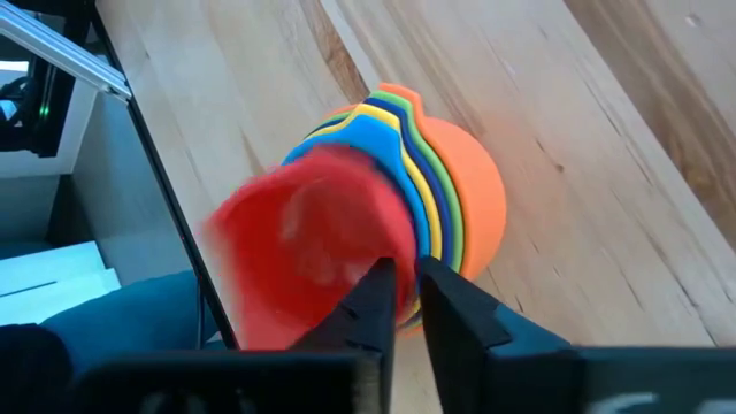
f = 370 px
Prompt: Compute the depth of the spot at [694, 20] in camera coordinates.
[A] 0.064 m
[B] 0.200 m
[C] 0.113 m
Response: C

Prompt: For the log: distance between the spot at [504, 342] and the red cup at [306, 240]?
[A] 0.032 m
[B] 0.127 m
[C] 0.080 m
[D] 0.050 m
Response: C

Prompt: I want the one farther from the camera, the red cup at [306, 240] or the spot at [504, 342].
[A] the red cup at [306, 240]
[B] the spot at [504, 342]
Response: A

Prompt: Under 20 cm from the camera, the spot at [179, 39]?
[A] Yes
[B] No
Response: B

